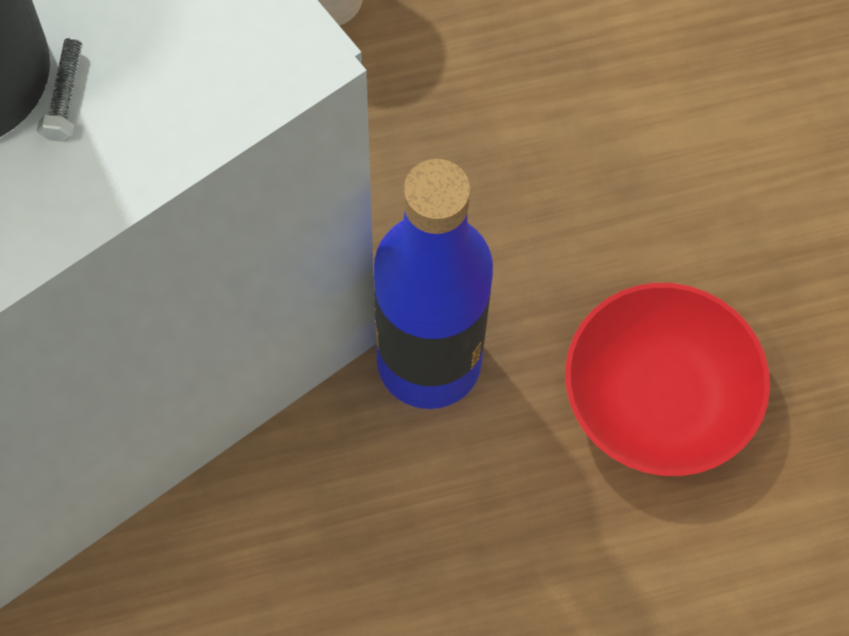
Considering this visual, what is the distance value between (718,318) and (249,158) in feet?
1.250

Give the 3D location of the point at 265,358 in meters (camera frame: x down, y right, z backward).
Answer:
(0.021, -0.082, -0.942)

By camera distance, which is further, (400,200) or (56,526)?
(400,200)

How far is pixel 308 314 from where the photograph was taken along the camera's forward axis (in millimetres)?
930

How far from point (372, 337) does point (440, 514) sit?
10.8 centimetres

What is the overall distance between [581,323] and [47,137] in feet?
1.260

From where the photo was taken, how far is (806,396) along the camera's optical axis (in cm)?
103.6

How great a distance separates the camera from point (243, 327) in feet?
2.903

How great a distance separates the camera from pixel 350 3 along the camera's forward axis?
3.602 feet

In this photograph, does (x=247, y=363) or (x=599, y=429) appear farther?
(x=599, y=429)

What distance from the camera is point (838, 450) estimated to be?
3.363ft

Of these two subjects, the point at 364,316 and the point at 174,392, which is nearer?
the point at 174,392

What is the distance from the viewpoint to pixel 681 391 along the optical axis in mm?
1032

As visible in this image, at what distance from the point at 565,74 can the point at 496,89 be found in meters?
0.044

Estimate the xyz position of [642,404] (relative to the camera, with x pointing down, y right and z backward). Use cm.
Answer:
(4.9, 12.3, -102.9)

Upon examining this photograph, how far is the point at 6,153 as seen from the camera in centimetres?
72.6

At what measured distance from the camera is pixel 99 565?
0.996 metres

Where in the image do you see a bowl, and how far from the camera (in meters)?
(667, 379), 1.035 meters
